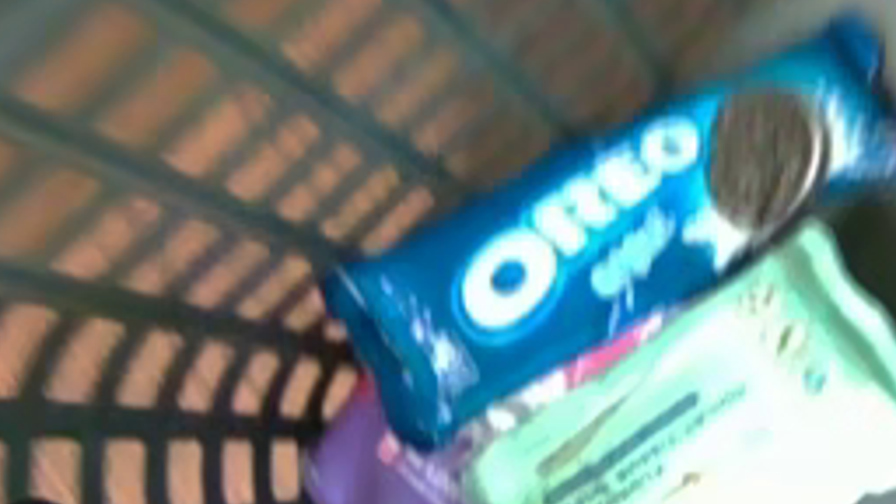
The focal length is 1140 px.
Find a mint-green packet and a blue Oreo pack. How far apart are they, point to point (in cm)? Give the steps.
Mint-green packet: pixel (680, 477), depth ≈ 29.8 cm
Blue Oreo pack: pixel (642, 211), depth ≈ 34.5 cm
Difference in the image plane ≈ 6.9 cm
Depth difference = 34.5 − 29.8 = 4.7 cm
Straight-line distance = √(difference in the image plane² + depth difference²) = √(6.9² + 4.7²) = 8.3 cm
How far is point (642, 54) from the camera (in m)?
0.364
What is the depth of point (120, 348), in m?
0.294
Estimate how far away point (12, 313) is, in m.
0.266
